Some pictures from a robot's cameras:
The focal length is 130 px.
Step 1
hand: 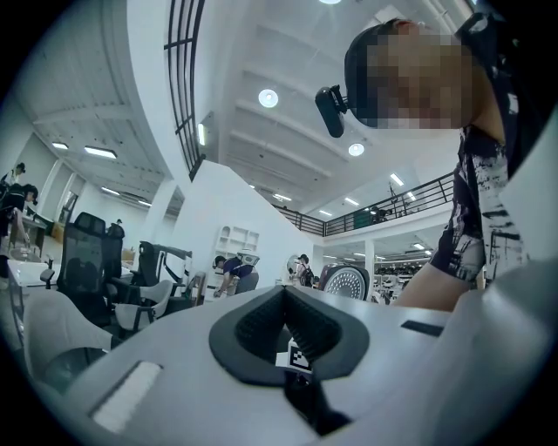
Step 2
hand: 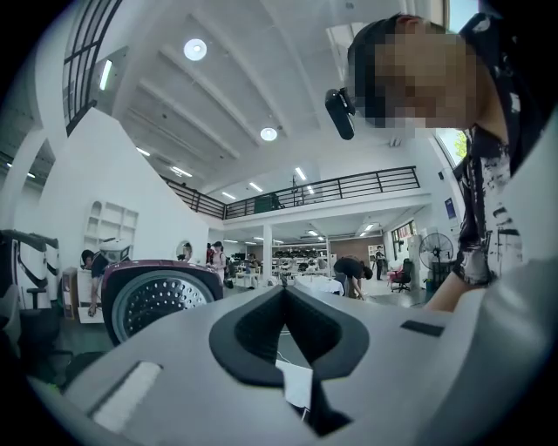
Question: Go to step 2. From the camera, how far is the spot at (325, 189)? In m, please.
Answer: 4.41 m

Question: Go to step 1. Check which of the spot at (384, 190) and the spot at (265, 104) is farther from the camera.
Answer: The spot at (384, 190)

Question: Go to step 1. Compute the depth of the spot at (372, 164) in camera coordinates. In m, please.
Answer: 4.71 m

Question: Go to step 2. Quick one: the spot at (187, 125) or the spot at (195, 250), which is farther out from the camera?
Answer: The spot at (187, 125)

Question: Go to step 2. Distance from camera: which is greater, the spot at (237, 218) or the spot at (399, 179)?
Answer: The spot at (237, 218)

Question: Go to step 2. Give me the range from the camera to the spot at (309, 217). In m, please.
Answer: 4.13 m

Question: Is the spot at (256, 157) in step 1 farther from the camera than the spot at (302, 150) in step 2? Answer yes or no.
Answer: Yes

